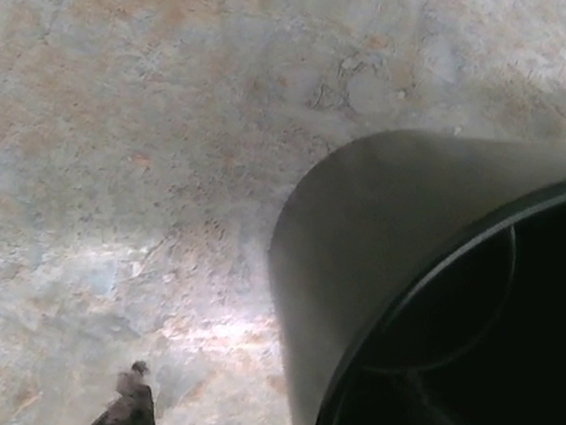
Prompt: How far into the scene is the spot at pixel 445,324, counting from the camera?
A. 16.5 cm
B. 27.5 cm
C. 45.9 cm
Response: A

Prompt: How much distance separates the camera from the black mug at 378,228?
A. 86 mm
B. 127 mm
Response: A

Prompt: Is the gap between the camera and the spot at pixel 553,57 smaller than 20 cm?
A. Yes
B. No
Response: A

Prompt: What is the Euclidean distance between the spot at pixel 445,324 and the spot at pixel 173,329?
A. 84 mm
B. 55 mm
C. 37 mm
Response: A

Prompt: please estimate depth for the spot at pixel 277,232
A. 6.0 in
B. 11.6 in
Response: A

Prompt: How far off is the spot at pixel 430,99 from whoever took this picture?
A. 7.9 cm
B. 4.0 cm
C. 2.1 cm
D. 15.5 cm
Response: D

